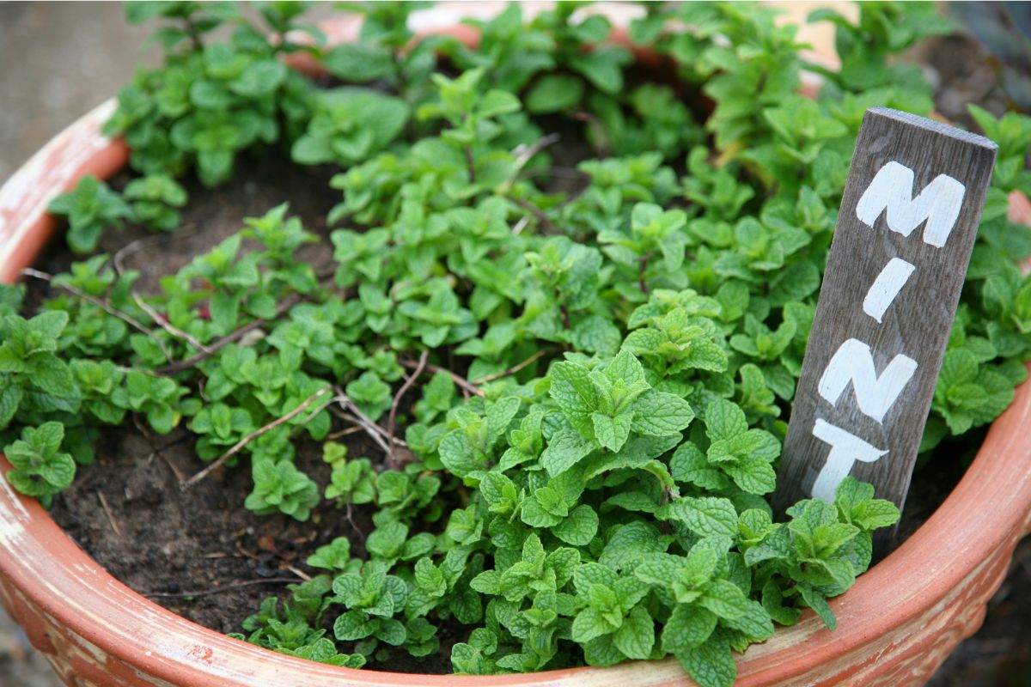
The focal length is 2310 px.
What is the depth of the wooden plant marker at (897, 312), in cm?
85.3
